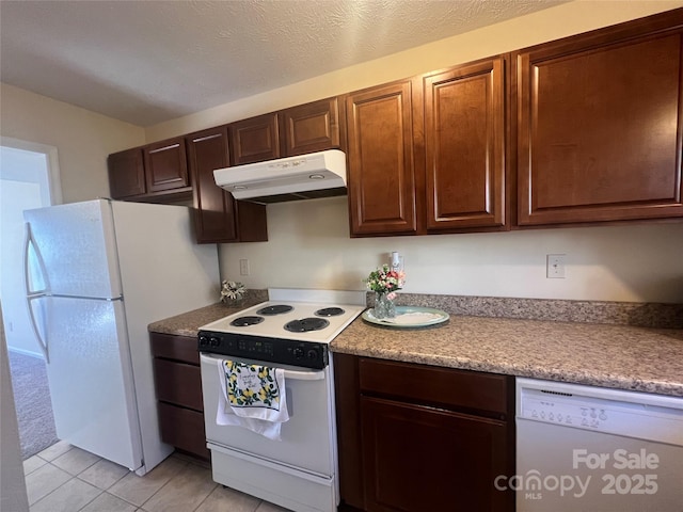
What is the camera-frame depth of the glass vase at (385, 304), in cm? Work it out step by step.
Edge pixels: (384, 292), (384, 318)
Actual span across the line of sight ≈ 14.7 cm
Apparent span = 318 - 292 = 26 px
Focal length ≈ 280 px
Depth = focal length * actual span / apparent span = 280 * 14.7 / 26 = 158.3 cm
